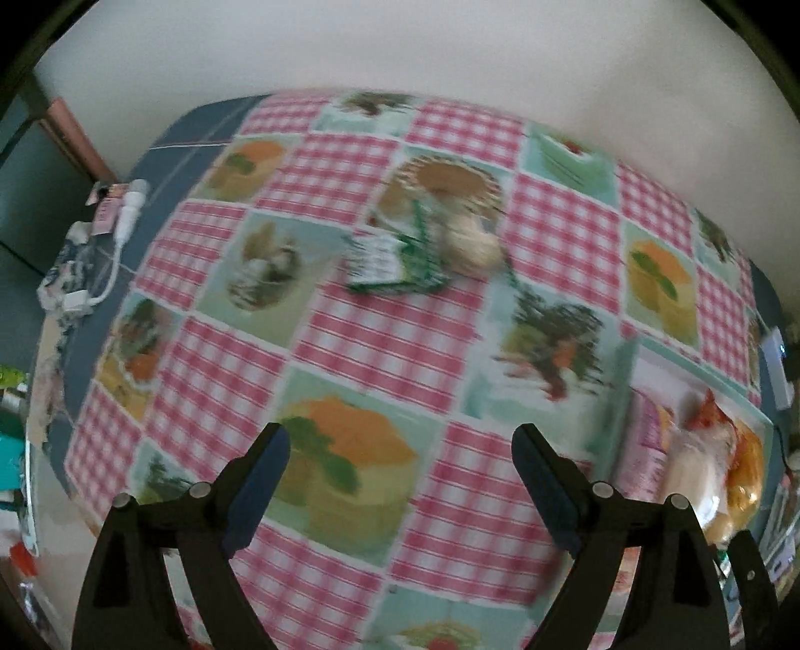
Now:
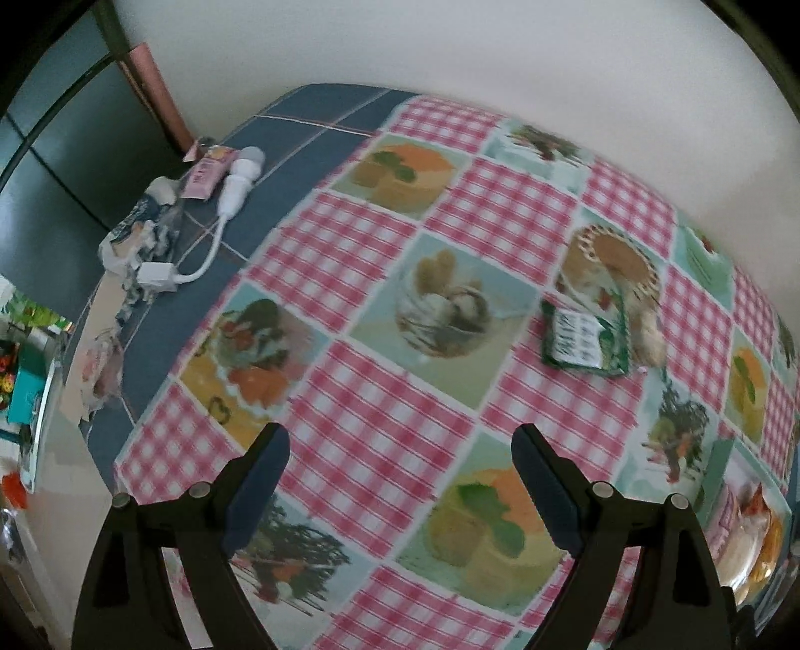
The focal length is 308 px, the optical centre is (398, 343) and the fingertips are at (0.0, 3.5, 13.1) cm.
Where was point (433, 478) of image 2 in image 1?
[257, 415]
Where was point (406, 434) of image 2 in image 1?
[234, 381]
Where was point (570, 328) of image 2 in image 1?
[362, 251]
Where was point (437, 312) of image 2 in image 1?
[256, 273]
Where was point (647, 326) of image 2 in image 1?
[457, 228]
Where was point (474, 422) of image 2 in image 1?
[286, 359]
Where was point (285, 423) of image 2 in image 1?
[158, 392]
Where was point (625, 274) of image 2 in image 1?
[454, 192]
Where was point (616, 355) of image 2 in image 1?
[425, 265]
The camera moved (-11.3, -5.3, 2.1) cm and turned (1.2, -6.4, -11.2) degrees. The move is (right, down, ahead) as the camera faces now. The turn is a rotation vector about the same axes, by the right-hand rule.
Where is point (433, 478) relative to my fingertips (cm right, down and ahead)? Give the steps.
Match in image 1: (257, 415)
Lens distortion: too large to triangulate
Depth ≈ 19.7 cm
Right of the camera ≈ 2.4 cm
Down from the camera ≈ 9.3 cm
From the fingertips = (right, down, depth) - fingertips = (2.4, 9.3, 19.7) - (0.0, 3.5, 13.1) = (2.4, 5.8, 6.6) cm
Between the fingers? no
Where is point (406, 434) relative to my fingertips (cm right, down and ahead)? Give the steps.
Match in image 1: (234, 381)
Lens distortion: too large to triangulate
Depth ≈ 20.9 cm
Right of the camera ≈ 0.5 cm
Down from the camera ≈ 6.4 cm
From the fingertips = (right, down, depth) - fingertips = (0.5, 6.4, 20.9) - (0.0, 3.5, 13.1) = (0.5, 2.9, 7.8) cm
Between the fingers? no
